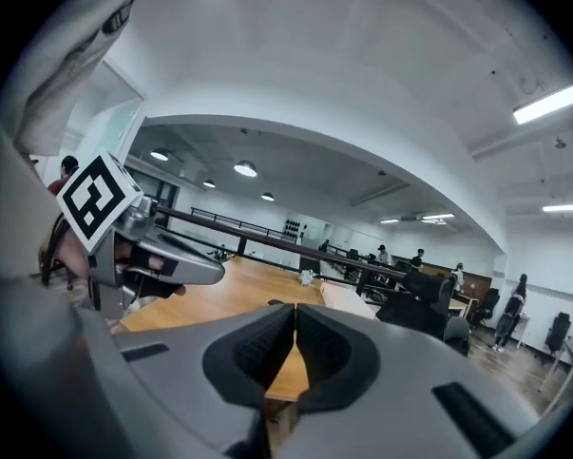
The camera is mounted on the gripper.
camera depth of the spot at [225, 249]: 1.314 metres
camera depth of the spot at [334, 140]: 1.298 metres
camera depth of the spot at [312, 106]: 1.279 metres
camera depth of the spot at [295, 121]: 1.273 metres
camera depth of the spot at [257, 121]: 1.316 metres
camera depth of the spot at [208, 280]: 0.141 metres
